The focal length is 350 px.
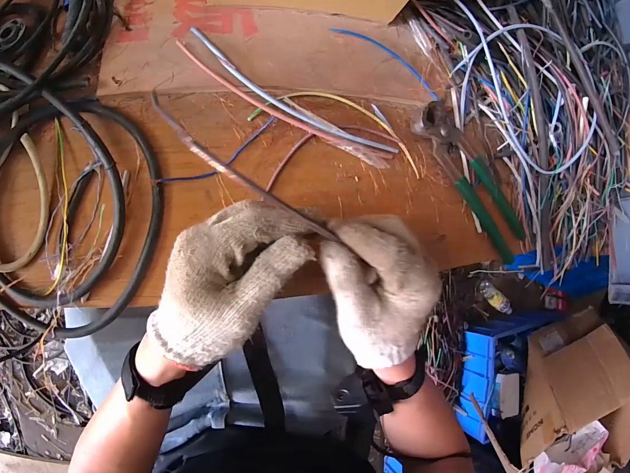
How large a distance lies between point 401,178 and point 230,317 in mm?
221

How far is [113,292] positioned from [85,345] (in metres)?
0.202

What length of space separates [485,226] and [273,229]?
0.879 feet

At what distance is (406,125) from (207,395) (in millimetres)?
389

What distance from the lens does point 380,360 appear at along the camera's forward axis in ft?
0.840

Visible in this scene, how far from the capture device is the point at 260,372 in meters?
0.417

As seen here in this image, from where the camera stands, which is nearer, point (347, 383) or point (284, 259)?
point (284, 259)

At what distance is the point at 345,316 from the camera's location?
239 mm

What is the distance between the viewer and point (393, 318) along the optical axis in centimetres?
23.7

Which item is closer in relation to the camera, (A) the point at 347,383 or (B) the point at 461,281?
(A) the point at 347,383

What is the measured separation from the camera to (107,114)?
0.250m

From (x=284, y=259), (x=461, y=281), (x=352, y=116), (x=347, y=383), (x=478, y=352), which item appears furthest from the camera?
(x=461, y=281)

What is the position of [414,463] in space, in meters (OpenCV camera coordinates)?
(0.125, 0.262, 0.331)

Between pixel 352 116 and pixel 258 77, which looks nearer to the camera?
pixel 258 77

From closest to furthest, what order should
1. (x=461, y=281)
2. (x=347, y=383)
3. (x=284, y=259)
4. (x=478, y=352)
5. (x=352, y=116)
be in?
(x=284, y=259), (x=347, y=383), (x=352, y=116), (x=478, y=352), (x=461, y=281)

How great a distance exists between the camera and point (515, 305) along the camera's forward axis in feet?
4.112

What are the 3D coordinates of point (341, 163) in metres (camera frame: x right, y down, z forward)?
(0.025, -0.069, 0.321)

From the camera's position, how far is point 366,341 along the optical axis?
24.4 cm

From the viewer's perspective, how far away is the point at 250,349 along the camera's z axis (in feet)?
1.414

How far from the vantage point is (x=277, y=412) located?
0.403 m

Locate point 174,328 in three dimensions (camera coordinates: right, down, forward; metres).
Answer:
(-0.093, 0.061, 0.210)

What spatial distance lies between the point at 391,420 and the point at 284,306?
21.5cm

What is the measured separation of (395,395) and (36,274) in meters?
0.342
